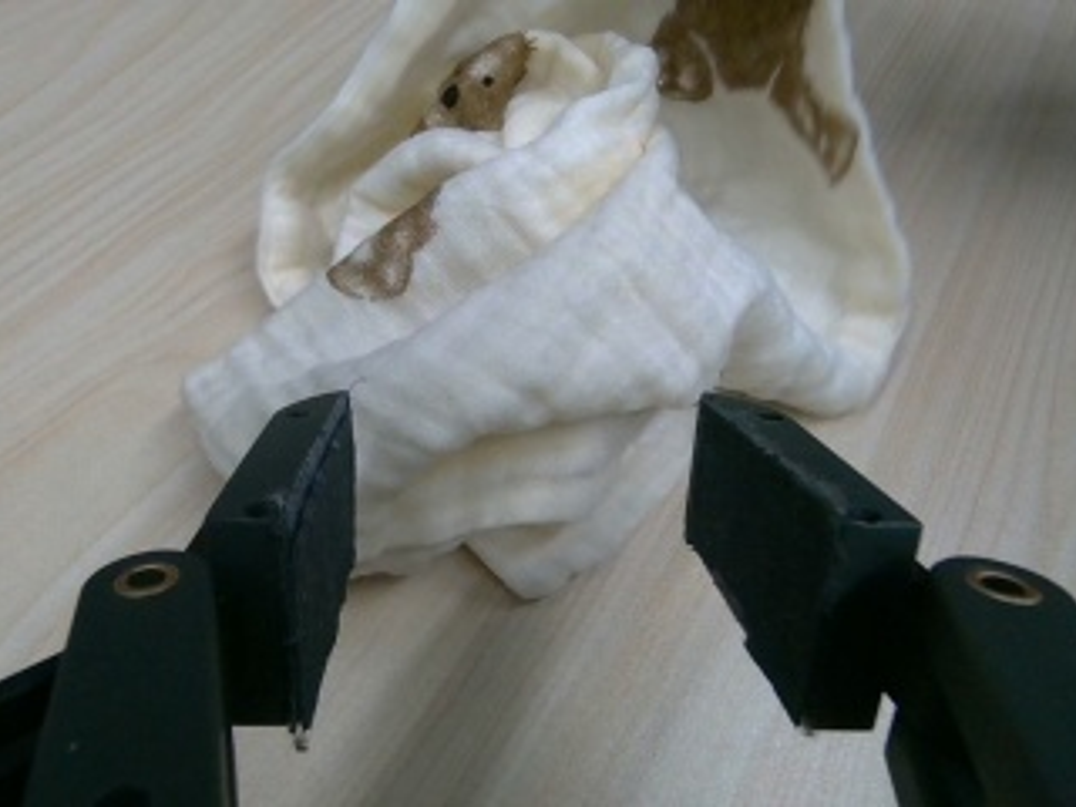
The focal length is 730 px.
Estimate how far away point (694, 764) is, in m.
0.130
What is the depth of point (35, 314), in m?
0.173
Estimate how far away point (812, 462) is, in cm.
7.8
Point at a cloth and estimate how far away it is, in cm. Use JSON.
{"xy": [583, 237], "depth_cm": 11.9}
